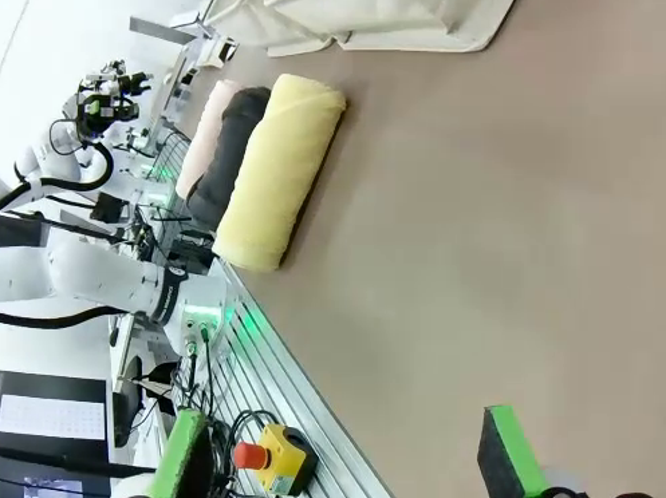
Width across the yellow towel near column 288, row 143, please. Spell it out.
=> Three inches
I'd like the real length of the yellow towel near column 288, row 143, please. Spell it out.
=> Eight inches
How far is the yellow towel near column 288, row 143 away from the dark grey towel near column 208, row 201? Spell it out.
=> Eight inches
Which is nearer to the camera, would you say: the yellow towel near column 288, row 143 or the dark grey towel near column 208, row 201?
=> The yellow towel
